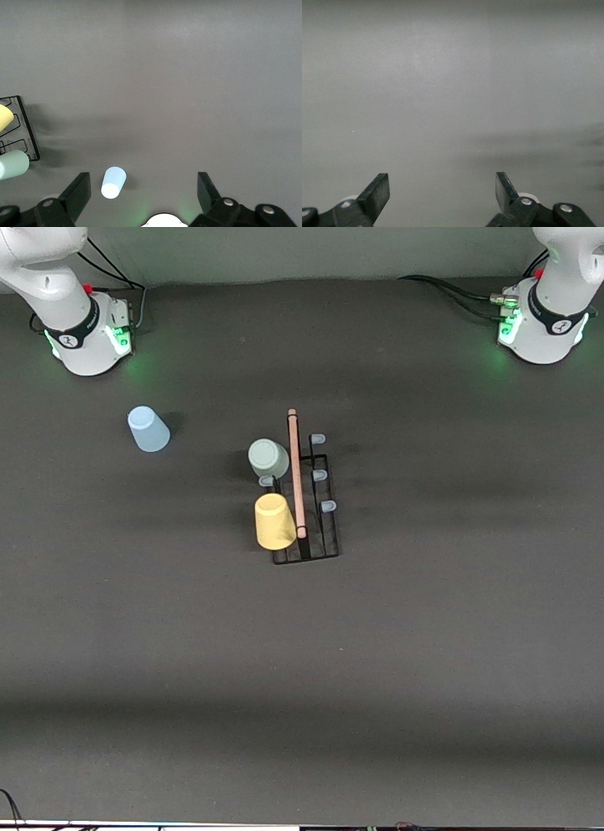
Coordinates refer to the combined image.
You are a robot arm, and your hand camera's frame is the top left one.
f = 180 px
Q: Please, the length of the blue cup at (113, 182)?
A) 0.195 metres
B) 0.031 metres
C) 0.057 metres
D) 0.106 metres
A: D)
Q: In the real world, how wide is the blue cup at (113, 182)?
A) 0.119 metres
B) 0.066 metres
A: B)
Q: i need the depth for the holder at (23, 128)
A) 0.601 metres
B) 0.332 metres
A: A)
